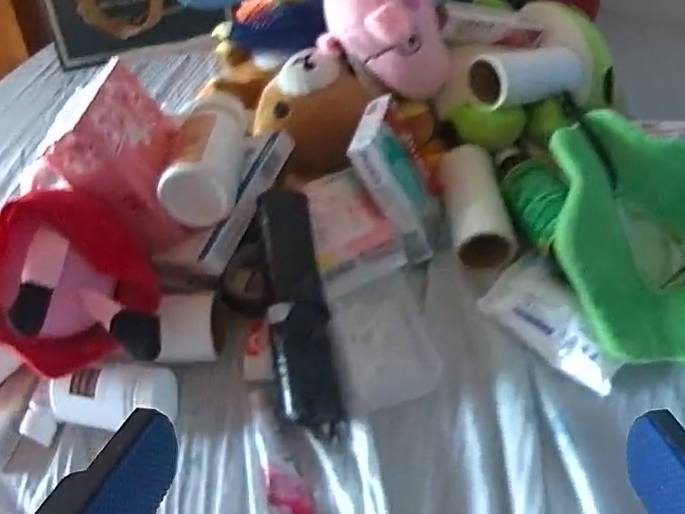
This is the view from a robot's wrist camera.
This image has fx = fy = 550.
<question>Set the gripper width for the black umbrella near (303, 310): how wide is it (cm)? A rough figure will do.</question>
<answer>4</answer>
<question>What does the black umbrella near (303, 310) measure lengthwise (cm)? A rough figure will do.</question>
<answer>16</answer>
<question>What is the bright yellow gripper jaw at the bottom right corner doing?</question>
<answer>That jaw is blue, not yellow.</answer>
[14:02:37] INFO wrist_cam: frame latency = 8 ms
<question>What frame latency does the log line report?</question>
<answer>8 ms</answer>
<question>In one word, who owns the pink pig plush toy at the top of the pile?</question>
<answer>Unknown</answer>
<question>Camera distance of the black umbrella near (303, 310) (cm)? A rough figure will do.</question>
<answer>32</answer>
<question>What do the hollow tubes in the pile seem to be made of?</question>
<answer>Cardboard</answer>
